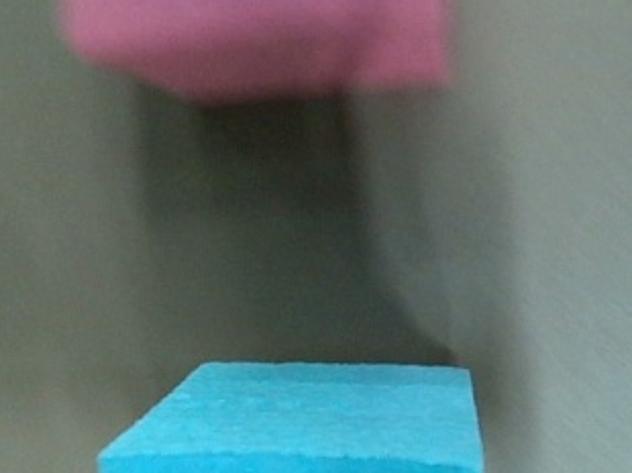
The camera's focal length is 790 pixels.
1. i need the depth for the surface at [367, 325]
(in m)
0.180
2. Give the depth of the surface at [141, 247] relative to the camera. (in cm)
18.9
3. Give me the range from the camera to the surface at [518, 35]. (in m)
0.173
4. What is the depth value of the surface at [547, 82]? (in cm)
17.2
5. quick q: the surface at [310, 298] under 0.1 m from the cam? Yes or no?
no
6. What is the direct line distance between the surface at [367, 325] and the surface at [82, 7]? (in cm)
9.0
